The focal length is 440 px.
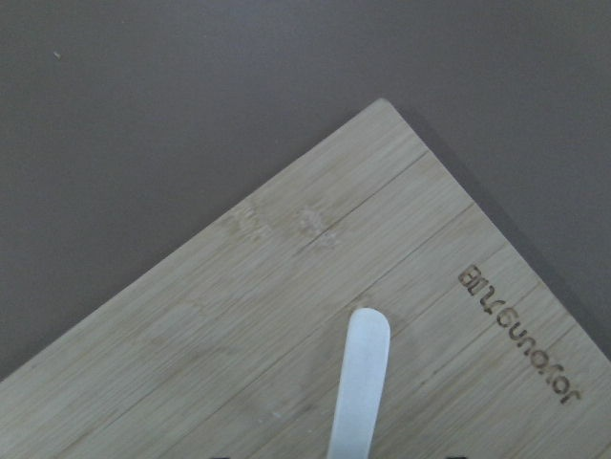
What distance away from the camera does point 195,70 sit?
21.4 centimetres

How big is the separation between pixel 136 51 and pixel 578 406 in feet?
0.84

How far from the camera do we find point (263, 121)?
211 mm

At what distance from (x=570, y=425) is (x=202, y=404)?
15.4 centimetres

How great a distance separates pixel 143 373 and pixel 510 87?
214 millimetres

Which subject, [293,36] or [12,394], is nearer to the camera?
[12,394]

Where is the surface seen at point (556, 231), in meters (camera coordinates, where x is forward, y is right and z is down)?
(0.208, 0.117, 0.000)

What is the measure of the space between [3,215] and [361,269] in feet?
0.53

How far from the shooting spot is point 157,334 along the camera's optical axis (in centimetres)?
18.5

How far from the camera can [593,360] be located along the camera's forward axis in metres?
0.19

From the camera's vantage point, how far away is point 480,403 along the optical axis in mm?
187

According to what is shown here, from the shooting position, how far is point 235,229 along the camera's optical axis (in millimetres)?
194

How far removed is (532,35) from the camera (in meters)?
0.22

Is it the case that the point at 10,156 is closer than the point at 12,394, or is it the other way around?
the point at 12,394

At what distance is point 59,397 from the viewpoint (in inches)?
7.05

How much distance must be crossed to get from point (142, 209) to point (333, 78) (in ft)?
0.36

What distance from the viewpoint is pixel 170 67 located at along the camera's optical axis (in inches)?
8.44

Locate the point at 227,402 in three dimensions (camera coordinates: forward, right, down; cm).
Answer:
(18.2, -3.2, 6.9)

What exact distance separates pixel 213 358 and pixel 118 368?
0.04 meters

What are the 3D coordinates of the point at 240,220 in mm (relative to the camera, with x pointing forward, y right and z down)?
(195, -29, -5)
